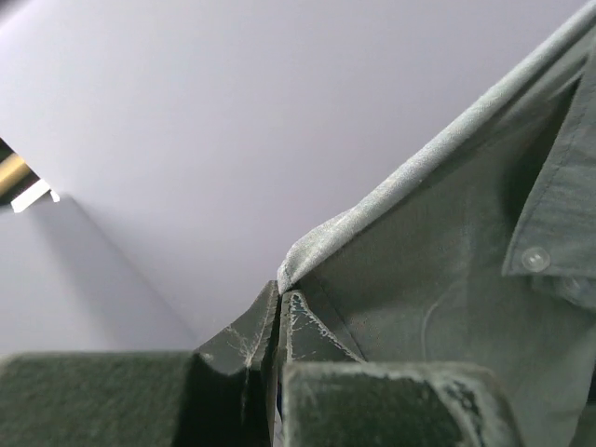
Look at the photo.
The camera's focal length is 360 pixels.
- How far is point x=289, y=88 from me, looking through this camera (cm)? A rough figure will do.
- Depth: 65 cm.
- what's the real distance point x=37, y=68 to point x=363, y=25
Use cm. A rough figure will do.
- Approximately 57 cm.
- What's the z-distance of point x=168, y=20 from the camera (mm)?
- 613 mm, roughly.
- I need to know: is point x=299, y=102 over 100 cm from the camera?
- Nope.
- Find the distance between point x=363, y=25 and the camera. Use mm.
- That's 634 mm.
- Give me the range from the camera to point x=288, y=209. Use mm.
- That's 709 mm.
